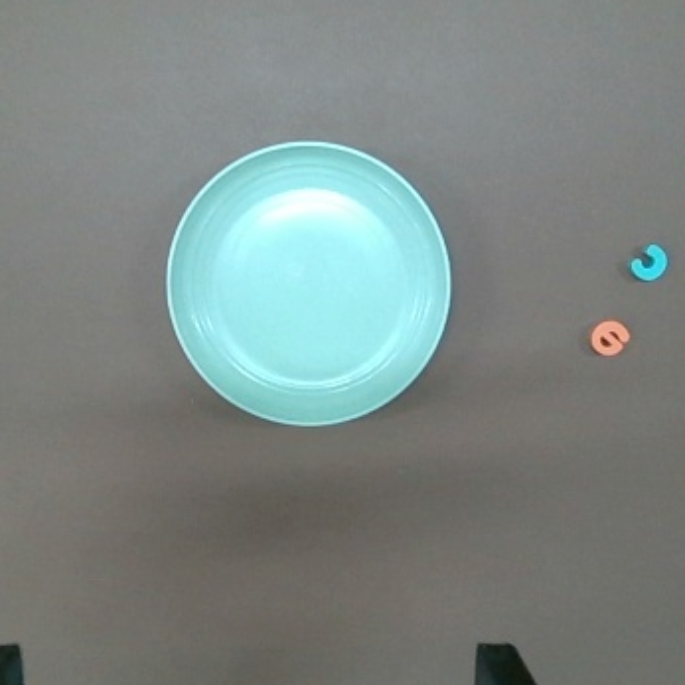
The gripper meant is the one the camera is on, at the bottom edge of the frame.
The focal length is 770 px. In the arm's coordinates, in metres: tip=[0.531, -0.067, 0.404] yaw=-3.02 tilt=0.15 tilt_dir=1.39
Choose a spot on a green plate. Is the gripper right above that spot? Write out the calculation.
Green plate: at (308, 279)
Spot straight below the gripper: (310, 331)
Gap right in the image ≈ 0.000 m
Gap up in the image ≈ 0.037 m
Image right, in the arm's axes = (cos(yaw), sin(yaw)) = (cos(-3.02), sin(-3.02)) = (-0.993, -0.121)
Image up, in the arm's axes = (-sin(yaw), cos(yaw)) = (0.121, -0.993)
Move = gap right × image right + gap up × image up = 0.000 × (-0.993, -0.121) + 0.037 × (0.121, -0.993) = (0.004, -0.037) m
New position = tip + move = (0.531, -0.067) + (0.004, -0.037) = (0.535, -0.104) m
Distance to move = √(0.004² + (-0.037)²) = 0.037 m
Lined up (within 0.02 m)? 0.037 ≥ 0.02, so no
